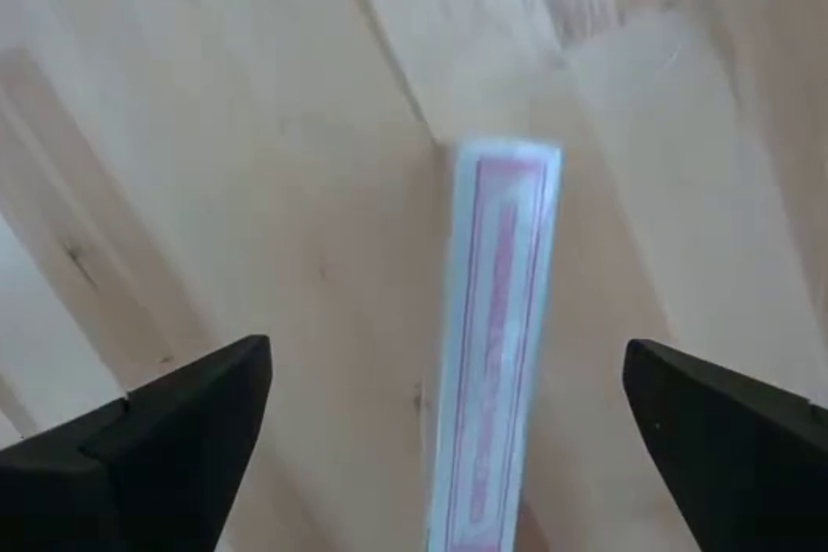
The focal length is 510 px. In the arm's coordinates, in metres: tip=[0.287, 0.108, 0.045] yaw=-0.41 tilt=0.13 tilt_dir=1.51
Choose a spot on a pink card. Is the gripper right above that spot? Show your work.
Pink card: at (494, 331)
Where the gripper would land: (444, 288)
Offset right in the picture ≈ 0.007 m
Offset up in the picture ≈ 0.009 m (measured in the arm's xy plane; from this camera angle, the point appears below the landing spot)
Picture right, in the arm's axes = (cos(yaw), sin(yaw)) = (cos(-0.41), sin(-0.41)) = (0.917, -0.399)
Picture up, in the arm's axes = (-sin(yaw), cos(yaw)) = (0.399, 0.917)
Move = offset right · picture right + offset up · picture up = 0.007 · (0.917, -0.399) + 0.009 · (0.399, 0.917) = (0.010, 0.005) m
Target = tip + move = (0.287, 0.108) + (0.010, 0.005) = (0.297, 0.113) m
Distance to move = √(0.010² + 0.005²) = 0.011 m
Lined up (within 0.02 m)? 0.011 < 0.02, so yes
